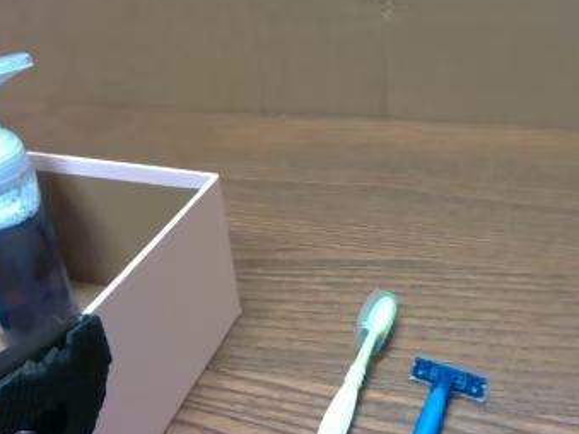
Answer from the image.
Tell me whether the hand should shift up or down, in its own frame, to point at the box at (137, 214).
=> down
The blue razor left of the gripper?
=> no
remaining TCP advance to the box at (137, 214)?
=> 22.5 cm
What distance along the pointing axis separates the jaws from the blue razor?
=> 14.7 cm
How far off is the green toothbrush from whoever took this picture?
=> 33.7 cm
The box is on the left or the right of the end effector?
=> left
